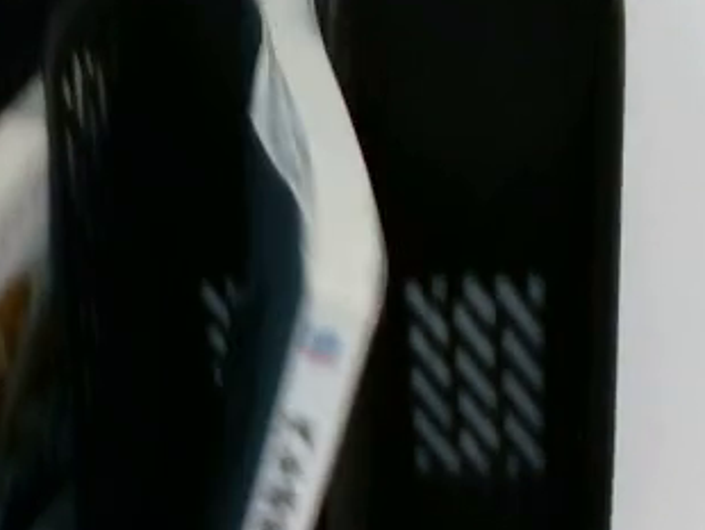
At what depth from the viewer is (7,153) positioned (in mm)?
391

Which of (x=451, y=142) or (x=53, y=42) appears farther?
(x=451, y=142)

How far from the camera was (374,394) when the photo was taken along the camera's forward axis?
514 mm

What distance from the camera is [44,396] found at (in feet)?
1.42

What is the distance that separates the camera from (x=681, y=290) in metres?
0.52

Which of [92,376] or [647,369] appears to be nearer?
[92,376]

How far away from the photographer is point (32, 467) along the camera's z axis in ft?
1.43

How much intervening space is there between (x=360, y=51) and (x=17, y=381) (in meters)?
0.16

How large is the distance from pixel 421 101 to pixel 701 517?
8.19 inches

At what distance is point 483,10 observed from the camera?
460mm

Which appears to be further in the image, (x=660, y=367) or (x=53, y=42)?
(x=660, y=367)

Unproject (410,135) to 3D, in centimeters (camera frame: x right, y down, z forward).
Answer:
(2.0, -4.5, 48.5)

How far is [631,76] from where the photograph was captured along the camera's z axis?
1.605 feet

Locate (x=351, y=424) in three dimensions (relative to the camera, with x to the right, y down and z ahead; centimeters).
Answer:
(0.0, 5.3, 45.6)

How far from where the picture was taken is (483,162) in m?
0.49

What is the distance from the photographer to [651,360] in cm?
53.2

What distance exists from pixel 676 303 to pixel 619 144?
0.13 meters

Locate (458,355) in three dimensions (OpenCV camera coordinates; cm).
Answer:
(4.0, 3.4, 52.6)

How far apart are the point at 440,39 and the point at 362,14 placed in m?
0.03

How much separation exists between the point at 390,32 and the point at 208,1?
63 millimetres

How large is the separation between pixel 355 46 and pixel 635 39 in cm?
9.4
